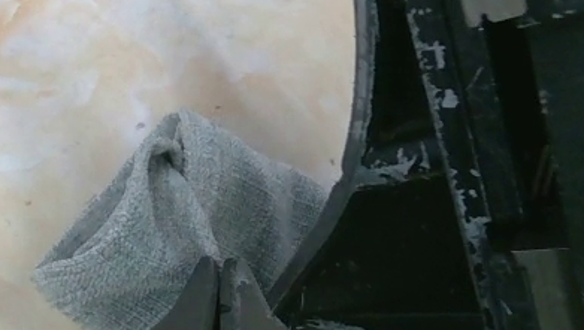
### Depth check: which is nearer the camera, the spot at pixel (484,111) or the spot at pixel (91,254)?
spot at pixel (484,111)

### Check which of the spot at pixel (47,323) and the spot at pixel (462,215) is farther from the camera.
spot at pixel (47,323)

### Tell me which of the spot at pixel (424,41) and the spot at pixel (147,73) sits nearer to the lens.
spot at pixel (424,41)

